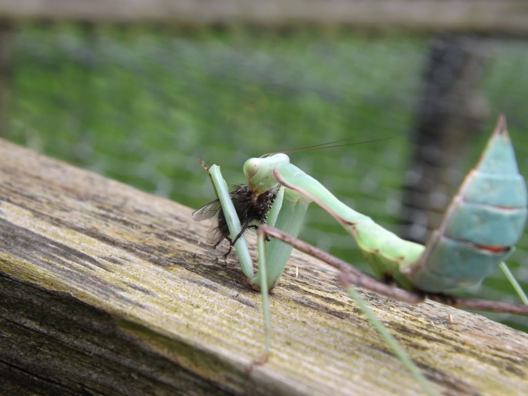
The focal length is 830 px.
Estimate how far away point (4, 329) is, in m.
0.084
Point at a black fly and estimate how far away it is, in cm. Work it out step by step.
Pixel: (244, 210)
Edges: (207, 235), (277, 192)
Apparent size = sqrt((277 - 207)^2 + (235 - 192)^2) = 82 px
Physical size ≈ 1.1 cm
Depth = focal length * physical size / apparent size = 830 * 1.1 / 82 = 11.1 cm
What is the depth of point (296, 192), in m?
0.105
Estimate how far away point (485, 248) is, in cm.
9.1
